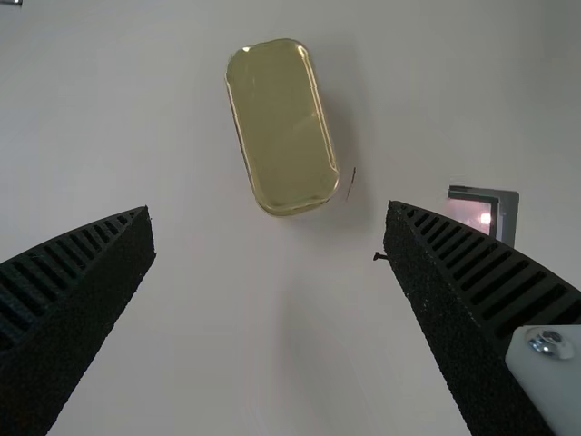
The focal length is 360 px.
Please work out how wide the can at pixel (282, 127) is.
5.0 cm
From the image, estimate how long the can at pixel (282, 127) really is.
9.9 cm
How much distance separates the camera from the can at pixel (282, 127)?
20.2 cm
